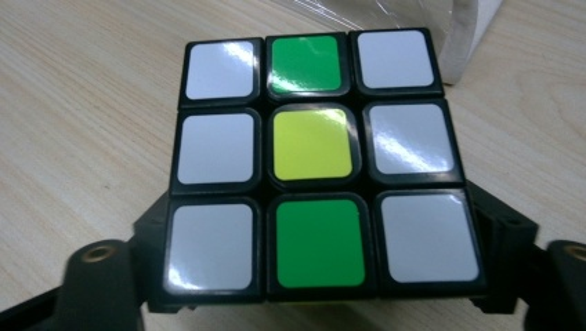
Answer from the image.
Give me the depth of the puzzle cube near 314,166. Give it in cm. A rough figure will do.
5cm

Could you check if the surface at 407,35 is closer to the camera than 10cm? Answer yes or no.
yes

How far are the surface at 568,119 and the puzzle cube near 314,166 from each other? Give it in cm. A rough figure will do.
13cm

Give the depth of the surface at 80,175 relative to the camera. Give it in cm. A rough figure will do.
12cm

What's the z-distance of the surface at 485,123 from the camera? Give it in cm. A rough figure will do.
12cm

In this photo, does the surface at 101,211 lie less than 5cm from the point the shot was taken from? Answer yes or no.
no

What's the depth to the surface at 568,119? Give it in cm. A rough figure will do.
12cm

